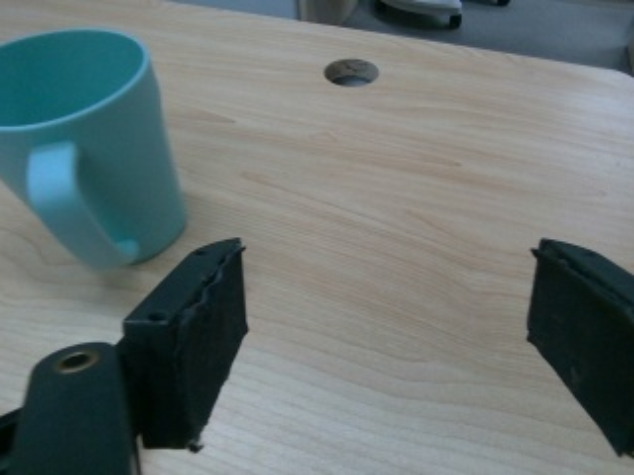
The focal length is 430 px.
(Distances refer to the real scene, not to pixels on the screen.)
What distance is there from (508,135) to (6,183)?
0.310m

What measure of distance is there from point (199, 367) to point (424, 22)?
1817 mm

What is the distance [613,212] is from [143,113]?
27.8 cm

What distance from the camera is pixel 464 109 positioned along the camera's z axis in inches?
13.36

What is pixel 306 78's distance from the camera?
0.379 m

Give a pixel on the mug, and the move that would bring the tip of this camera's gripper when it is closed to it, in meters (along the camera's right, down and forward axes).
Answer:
(70, 139), offset (-0.117, -0.046, 0.070)

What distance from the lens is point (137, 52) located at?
0.720ft

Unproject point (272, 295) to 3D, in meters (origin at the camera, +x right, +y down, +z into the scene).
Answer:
(-0.024, 0.032, 0.237)

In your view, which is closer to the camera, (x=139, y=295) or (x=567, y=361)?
(x=567, y=361)

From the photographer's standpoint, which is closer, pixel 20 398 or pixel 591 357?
pixel 591 357

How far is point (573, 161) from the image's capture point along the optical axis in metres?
0.294

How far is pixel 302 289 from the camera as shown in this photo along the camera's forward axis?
0.238m

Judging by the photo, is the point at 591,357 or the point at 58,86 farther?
the point at 58,86

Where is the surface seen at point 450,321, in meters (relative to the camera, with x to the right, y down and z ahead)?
(0.070, 0.044, 0.220)

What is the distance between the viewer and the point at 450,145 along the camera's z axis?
0.311 meters

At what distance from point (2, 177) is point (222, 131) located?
15.9cm

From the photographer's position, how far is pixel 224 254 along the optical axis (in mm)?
93

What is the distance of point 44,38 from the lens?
0.735ft
